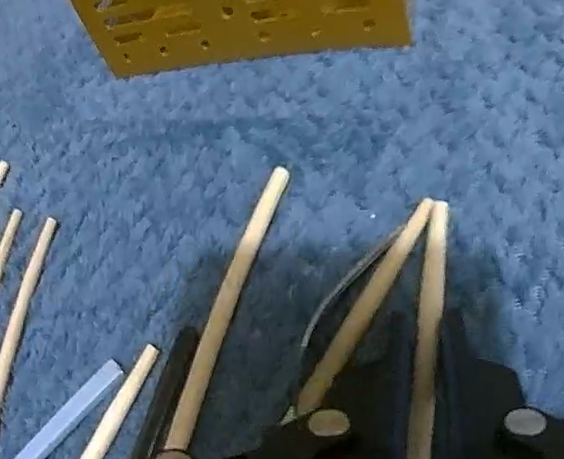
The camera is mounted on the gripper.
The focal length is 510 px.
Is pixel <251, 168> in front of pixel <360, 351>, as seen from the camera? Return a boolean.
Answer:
False
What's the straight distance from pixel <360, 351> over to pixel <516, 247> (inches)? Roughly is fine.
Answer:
2
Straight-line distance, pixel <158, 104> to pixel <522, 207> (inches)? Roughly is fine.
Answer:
6
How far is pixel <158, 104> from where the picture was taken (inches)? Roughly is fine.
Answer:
9
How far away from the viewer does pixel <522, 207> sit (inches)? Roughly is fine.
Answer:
5
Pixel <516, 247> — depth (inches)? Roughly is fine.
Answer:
5
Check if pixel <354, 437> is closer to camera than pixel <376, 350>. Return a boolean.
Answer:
True
